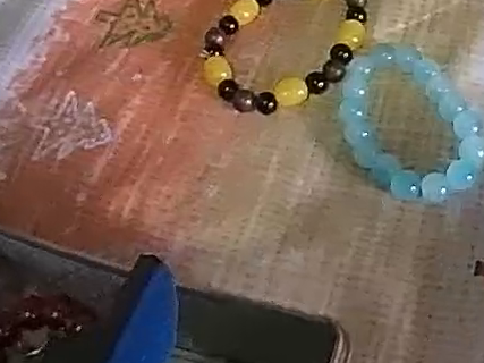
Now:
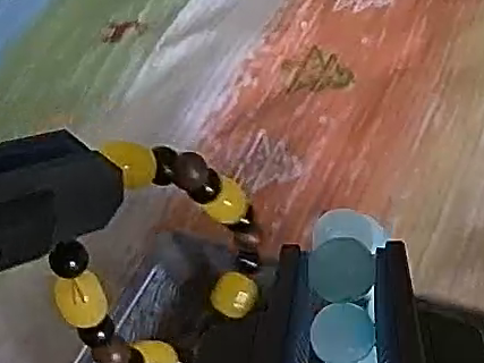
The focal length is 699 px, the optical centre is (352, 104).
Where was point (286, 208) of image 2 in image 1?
[93, 177]
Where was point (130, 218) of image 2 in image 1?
out of view
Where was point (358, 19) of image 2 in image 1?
out of view
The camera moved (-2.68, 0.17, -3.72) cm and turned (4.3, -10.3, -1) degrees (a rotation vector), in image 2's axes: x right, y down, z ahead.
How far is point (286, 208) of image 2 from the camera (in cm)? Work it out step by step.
Match in image 1: (93, 177)
Lens distortion: too large to triangulate
Depth by eye: about 32.6 cm
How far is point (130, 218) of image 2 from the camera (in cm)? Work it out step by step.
Match in image 1: out of view, so can't triangulate
Depth by eye: about 33.3 cm
